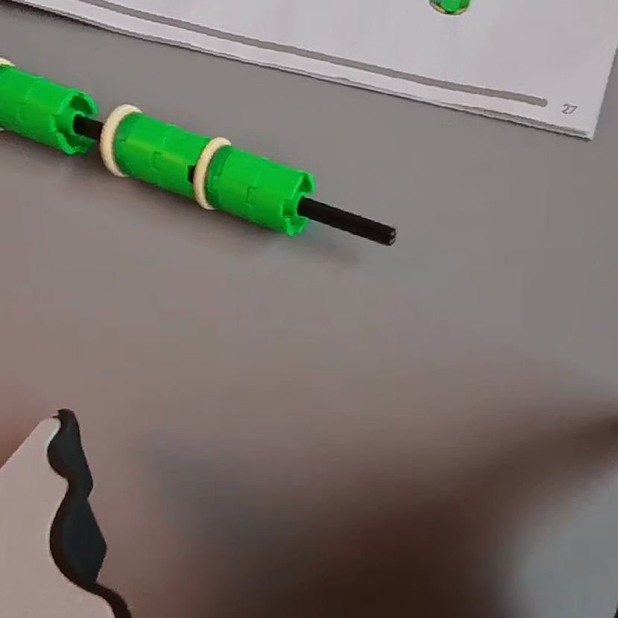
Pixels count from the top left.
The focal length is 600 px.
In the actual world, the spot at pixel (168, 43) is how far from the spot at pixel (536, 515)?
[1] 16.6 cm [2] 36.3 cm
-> 1
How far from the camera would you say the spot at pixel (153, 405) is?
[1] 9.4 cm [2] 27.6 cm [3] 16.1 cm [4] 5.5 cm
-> 3
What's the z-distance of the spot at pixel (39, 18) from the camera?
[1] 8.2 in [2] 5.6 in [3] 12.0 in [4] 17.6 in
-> 1
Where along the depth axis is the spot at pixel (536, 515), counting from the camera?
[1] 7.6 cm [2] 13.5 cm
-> 2
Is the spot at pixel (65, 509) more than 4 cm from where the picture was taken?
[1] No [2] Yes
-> 2
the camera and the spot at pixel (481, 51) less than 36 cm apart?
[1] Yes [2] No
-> 1
